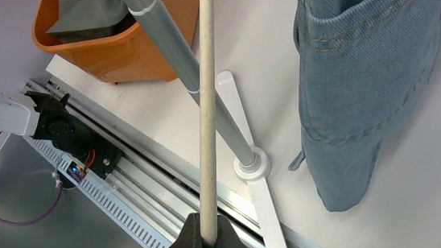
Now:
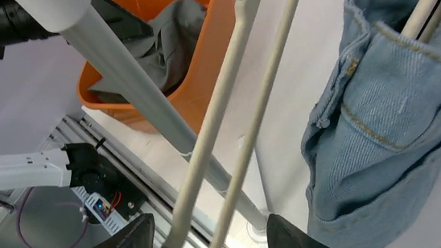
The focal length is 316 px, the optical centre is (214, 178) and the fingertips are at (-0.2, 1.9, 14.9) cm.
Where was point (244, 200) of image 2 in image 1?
[228, 120]
